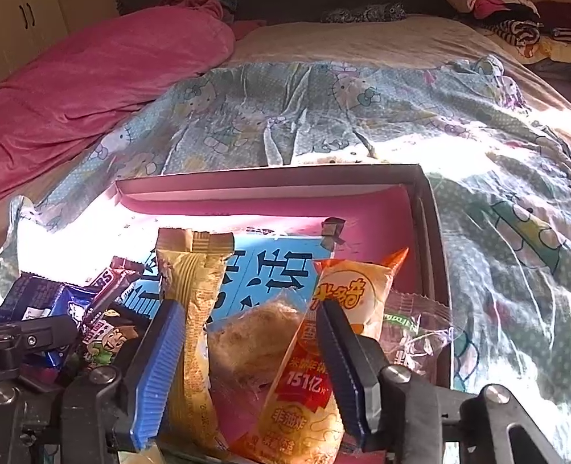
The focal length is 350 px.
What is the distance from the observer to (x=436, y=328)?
142mm

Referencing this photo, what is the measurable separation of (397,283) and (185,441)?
14.9cm

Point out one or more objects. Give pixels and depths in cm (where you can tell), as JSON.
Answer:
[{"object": "clear wrapper", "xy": [411, 326]}, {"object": "pink quilt", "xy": [57, 104], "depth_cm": 55.7}, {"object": "orange packet", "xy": [314, 388], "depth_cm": 11.6}, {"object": "yellow cake packet", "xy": [193, 302]}]

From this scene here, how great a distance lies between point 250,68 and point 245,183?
0.379m

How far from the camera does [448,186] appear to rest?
0.878 feet

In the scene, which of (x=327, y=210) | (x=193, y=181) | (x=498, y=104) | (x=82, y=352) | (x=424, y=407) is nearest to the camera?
(x=424, y=407)

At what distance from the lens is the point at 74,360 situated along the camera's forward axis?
168 mm

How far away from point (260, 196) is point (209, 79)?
1.346 feet

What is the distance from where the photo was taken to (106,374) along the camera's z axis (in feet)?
0.238

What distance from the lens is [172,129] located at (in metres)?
0.517

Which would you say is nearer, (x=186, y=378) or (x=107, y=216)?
(x=186, y=378)

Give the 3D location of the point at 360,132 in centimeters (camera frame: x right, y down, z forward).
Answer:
(9.4, -12.2, 41.8)

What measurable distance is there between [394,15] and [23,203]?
165.8 centimetres

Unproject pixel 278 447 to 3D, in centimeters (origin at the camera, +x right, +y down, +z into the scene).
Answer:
(-0.1, 7.7, 10.9)

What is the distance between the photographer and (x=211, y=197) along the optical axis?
1.054 feet

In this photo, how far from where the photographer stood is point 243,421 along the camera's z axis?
14.5 cm

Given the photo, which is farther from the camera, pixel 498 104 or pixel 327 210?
pixel 498 104

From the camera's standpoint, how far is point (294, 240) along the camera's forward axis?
0.259 metres
